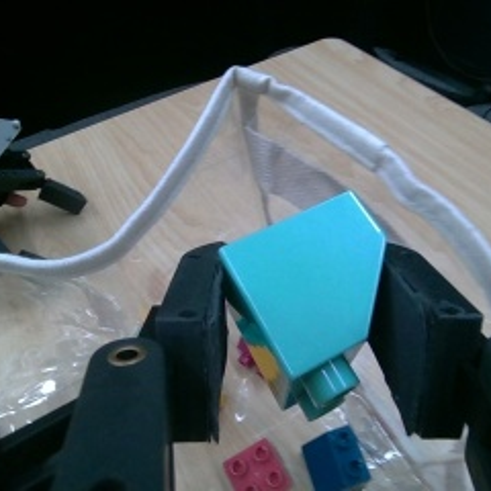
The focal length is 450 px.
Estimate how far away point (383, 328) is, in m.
0.091
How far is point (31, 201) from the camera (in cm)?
44.8
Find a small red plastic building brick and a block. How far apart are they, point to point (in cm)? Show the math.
Small red plastic building brick: pixel (254, 471), depth: about 26.5 cm
Block: pixel (330, 453), depth: about 25.3 cm
Gap across the image: about 4.6 cm
Depth gap = 26.5 - 25.3 = 1.2 cm
Straight-line distance = sqrt(gap across the image^2 + depth gap^2) = sqrt(4.6^2 + 1.2^2) = 4.8 cm
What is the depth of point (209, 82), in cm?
57.7
